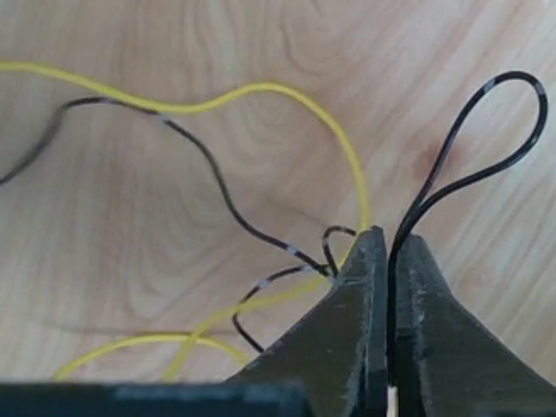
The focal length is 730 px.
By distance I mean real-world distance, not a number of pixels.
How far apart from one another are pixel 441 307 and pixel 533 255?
5.42 inches

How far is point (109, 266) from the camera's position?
0.217 metres

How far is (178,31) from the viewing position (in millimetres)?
192

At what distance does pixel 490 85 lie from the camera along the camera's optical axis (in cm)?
20.2

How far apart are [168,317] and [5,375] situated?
0.160ft

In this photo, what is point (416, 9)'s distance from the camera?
7.59 inches

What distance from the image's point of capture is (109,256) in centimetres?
21.6

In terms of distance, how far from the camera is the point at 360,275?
0.380 feet

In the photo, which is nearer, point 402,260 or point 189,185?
point 402,260

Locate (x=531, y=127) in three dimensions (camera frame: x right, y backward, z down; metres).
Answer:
(0.075, -0.208, -0.024)

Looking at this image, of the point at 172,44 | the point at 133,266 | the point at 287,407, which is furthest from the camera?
the point at 133,266

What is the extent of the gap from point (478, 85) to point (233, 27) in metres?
0.070

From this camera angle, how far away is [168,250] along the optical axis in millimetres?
217

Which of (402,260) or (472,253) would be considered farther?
(472,253)

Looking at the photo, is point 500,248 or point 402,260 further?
point 500,248

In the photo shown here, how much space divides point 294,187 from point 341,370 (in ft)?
0.431

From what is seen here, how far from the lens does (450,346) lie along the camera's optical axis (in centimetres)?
8.8

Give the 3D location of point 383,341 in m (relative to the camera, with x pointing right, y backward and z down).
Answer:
(0.014, -0.093, 0.017)

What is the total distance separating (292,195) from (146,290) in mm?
50

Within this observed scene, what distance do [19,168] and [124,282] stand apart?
4.2 centimetres

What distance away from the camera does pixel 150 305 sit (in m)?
0.223

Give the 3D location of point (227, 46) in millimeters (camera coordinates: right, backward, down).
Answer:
(-12, -194, -42)

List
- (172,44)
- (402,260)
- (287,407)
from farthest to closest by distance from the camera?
(172,44) → (402,260) → (287,407)
